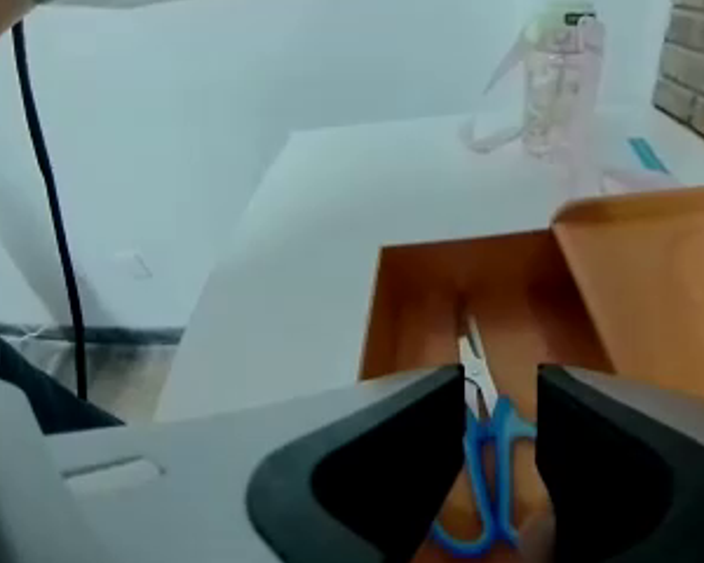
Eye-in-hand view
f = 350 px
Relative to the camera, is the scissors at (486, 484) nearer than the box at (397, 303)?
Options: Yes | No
Yes
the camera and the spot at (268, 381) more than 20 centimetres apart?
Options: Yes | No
Yes
